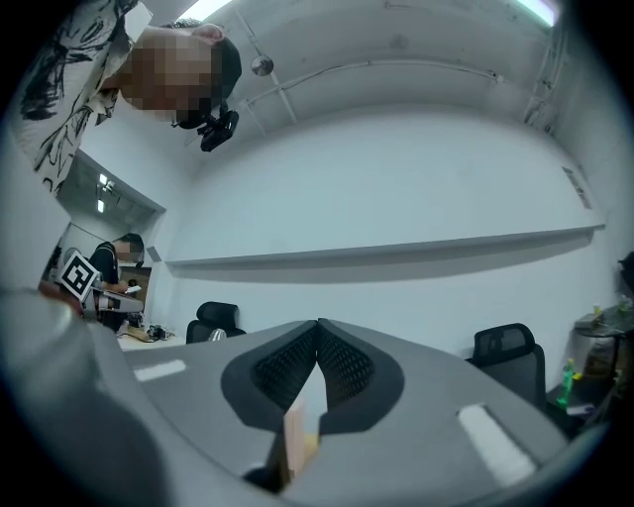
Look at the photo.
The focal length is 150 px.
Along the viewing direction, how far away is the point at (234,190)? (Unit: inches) 48.9 inches
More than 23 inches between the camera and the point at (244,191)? yes
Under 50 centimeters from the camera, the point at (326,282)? no
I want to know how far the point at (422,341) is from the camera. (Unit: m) 0.596 meters
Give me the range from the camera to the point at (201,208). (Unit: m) 1.361 meters
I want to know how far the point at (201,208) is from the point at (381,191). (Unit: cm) 172.2 centimeters
